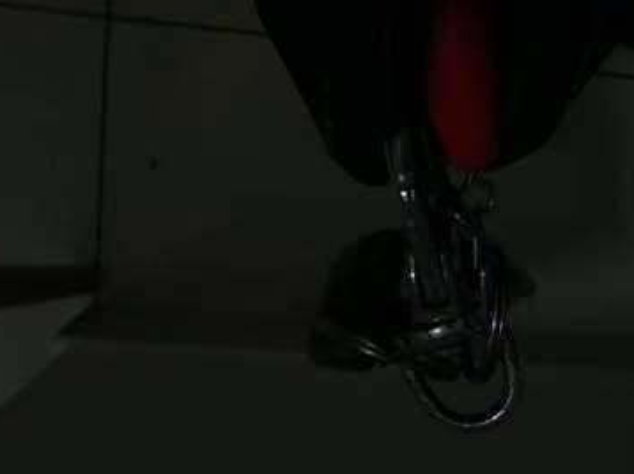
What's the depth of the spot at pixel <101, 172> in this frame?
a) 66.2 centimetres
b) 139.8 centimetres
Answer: a) 66.2 centimetres
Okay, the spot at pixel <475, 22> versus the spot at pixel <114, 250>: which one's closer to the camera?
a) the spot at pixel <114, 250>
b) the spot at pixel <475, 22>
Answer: b) the spot at pixel <475, 22>
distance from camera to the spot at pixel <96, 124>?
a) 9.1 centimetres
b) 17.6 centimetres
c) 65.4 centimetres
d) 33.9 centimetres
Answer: c) 65.4 centimetres
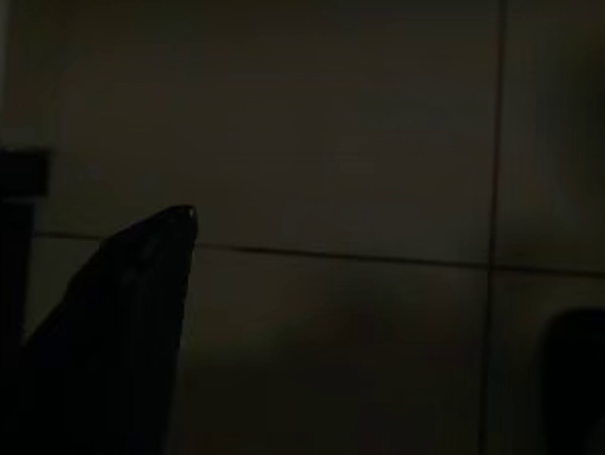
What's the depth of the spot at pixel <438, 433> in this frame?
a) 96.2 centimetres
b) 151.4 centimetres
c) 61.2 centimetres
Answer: c) 61.2 centimetres
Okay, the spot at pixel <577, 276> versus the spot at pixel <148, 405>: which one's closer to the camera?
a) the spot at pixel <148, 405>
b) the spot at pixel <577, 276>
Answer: a) the spot at pixel <148, 405>
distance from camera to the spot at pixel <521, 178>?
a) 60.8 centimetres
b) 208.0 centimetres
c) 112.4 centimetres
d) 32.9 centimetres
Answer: a) 60.8 centimetres
